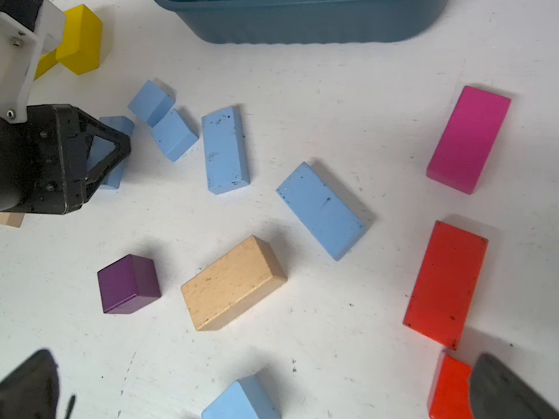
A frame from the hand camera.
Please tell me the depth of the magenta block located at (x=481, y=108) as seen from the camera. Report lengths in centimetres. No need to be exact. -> 25 cm.
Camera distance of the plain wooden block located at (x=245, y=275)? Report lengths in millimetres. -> 246 mm.
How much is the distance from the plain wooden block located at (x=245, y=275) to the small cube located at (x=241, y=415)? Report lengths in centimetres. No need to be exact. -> 7 cm.
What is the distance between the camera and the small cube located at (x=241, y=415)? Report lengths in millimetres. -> 222 mm.
